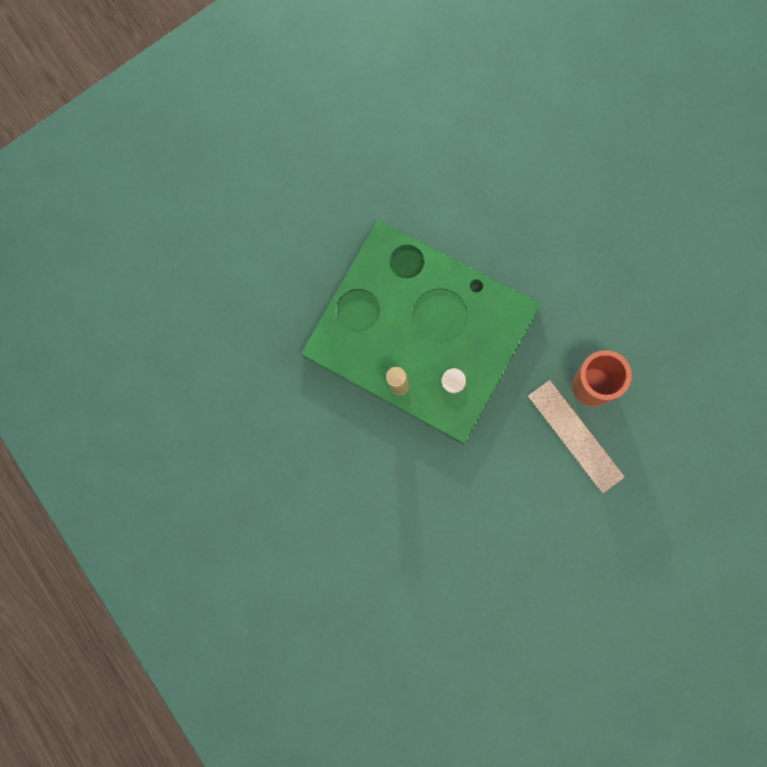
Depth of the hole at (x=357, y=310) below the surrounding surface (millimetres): 5 mm
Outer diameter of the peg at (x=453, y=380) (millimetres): 19 mm
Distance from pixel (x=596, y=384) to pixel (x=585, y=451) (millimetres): 53 mm
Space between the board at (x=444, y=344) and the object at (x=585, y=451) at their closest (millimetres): 25 mm
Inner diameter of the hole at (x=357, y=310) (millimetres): 36 mm
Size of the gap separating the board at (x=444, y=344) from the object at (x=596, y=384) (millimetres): 50 mm
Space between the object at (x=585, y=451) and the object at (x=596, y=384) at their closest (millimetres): 8 mm
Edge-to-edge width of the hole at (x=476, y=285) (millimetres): 11 mm
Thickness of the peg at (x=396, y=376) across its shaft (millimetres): 15 mm
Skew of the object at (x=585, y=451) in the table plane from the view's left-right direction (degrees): 54 deg
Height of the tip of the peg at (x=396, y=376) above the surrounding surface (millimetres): 49 mm
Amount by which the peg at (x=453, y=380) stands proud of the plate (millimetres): 7 mm
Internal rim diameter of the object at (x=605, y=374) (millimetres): 29 mm
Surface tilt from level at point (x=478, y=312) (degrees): 0 deg
